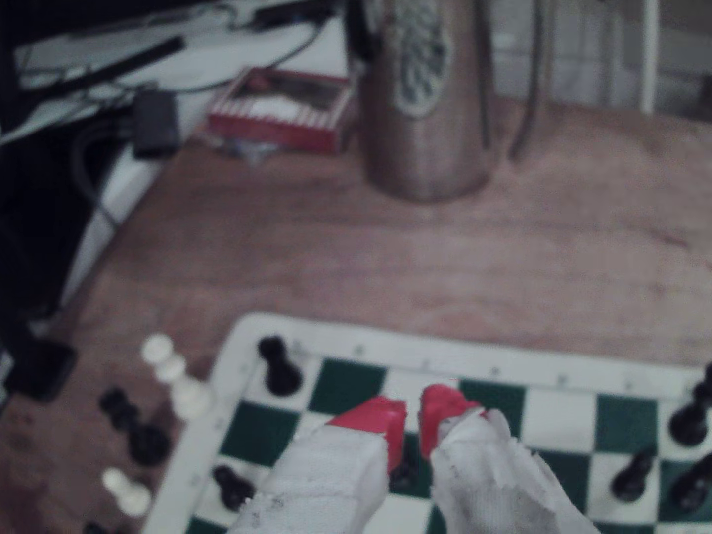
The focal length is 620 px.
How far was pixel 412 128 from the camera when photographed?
38.2 cm

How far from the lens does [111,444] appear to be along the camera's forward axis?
0.307 metres

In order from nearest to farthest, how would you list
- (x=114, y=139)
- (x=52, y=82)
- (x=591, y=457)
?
1. (x=591, y=457)
2. (x=114, y=139)
3. (x=52, y=82)

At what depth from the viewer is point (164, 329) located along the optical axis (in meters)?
0.367

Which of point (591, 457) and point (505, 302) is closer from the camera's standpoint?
point (591, 457)

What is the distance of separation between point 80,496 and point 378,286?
0.220 metres

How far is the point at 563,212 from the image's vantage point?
1.308ft

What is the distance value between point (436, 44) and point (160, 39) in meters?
0.522

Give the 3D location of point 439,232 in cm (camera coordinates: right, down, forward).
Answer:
(5.5, -2.3, 39.9)

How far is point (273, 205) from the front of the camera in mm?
442

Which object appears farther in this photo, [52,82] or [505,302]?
[52,82]

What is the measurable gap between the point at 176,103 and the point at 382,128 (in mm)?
271

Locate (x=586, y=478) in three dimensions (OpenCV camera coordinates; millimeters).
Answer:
(110, 101, 259)

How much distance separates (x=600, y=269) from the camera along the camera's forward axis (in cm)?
35.7

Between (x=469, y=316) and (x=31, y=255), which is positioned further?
(x=31, y=255)

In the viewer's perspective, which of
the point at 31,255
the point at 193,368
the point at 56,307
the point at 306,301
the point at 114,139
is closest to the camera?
the point at 193,368

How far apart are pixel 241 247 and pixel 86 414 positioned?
158 millimetres

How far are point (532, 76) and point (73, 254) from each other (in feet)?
1.207

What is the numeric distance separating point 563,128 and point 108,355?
388 mm

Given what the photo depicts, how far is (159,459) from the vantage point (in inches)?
11.69

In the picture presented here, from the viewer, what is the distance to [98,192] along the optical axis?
49.3cm

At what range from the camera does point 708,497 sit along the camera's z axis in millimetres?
234

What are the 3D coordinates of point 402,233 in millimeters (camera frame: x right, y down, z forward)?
(30, -22, 402)
